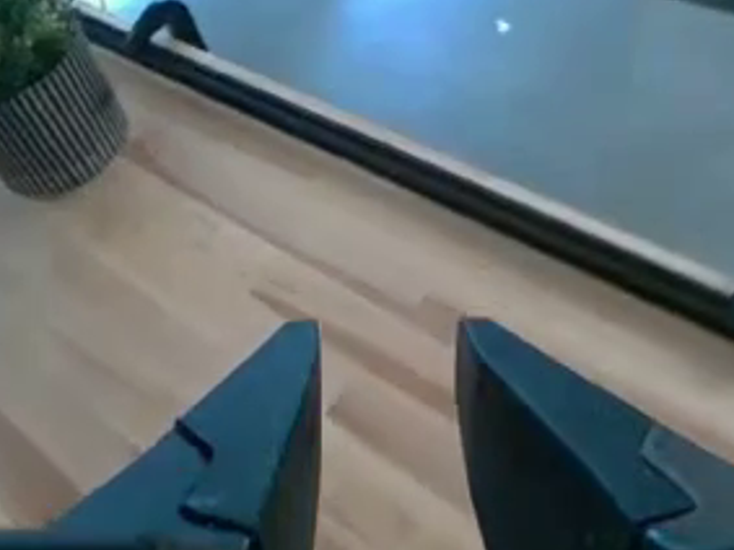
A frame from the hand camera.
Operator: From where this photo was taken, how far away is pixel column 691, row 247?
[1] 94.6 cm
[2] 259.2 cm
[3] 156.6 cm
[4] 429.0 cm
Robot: [3]
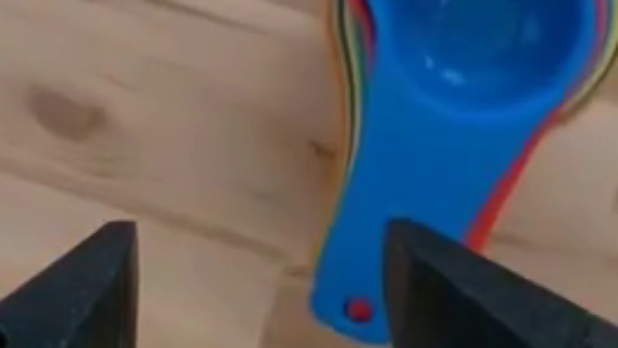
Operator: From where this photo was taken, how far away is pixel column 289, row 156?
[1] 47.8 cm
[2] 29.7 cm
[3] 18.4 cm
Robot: [2]
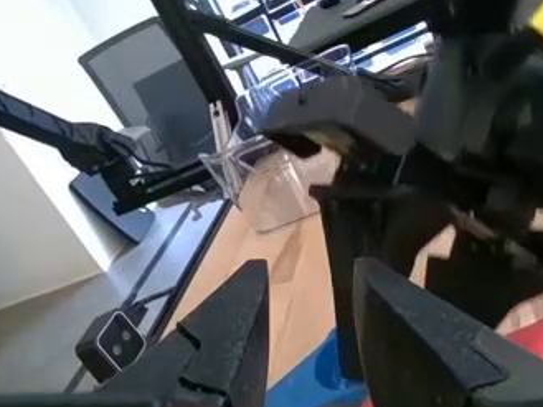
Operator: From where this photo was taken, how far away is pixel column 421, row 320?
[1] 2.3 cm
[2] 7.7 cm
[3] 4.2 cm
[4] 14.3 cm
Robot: [2]
